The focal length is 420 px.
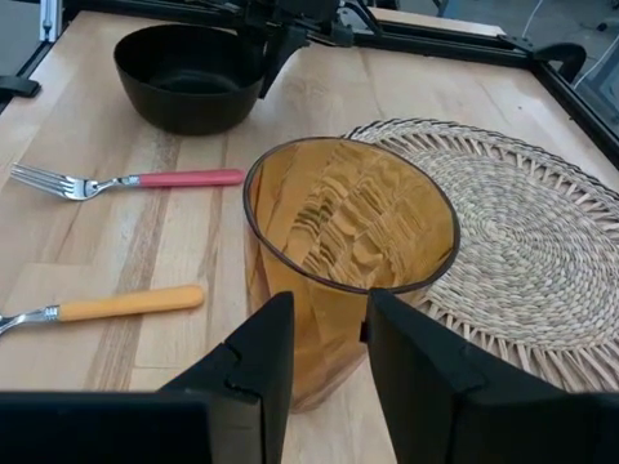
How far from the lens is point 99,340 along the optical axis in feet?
0.883

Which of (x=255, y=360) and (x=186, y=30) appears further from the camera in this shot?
(x=186, y=30)

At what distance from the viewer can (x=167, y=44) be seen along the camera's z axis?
46.9 centimetres

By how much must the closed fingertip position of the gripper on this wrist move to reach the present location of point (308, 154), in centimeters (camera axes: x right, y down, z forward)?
(-0.5, -5.6, 8.8)

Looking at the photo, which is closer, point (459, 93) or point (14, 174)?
point (14, 174)

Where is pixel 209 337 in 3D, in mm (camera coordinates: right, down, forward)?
(-70, 74, 287)

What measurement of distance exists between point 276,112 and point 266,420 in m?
0.464

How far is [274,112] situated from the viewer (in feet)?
1.612

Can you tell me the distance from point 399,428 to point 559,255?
1.297 feet

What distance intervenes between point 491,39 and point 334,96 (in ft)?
1.238

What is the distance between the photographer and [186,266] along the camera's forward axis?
0.323 m

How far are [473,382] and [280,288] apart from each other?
0.100 metres

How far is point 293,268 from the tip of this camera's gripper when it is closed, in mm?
35

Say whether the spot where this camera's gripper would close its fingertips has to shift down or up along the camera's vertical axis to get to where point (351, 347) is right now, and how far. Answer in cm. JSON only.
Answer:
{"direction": "down", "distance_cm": 3.0}

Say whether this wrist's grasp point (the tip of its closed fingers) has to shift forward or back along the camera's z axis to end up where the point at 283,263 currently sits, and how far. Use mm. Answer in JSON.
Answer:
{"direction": "forward", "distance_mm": 35}

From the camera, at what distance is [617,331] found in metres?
0.360

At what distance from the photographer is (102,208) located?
345mm

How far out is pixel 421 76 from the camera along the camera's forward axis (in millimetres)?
631

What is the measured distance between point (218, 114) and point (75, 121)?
0.492 feet

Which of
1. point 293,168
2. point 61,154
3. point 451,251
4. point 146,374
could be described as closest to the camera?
point 451,251

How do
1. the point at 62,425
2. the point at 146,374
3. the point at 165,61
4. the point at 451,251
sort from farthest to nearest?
the point at 165,61
the point at 146,374
the point at 451,251
the point at 62,425

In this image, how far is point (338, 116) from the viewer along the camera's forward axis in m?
0.513

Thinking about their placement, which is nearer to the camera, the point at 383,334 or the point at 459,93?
the point at 383,334

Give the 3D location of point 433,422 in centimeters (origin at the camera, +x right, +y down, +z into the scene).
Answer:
(2.0, 3.1, 6.8)

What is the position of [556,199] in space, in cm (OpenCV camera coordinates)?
(27.0, -3.6, 47.1)

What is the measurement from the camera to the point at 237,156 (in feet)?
1.396

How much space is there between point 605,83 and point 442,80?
109.19 inches
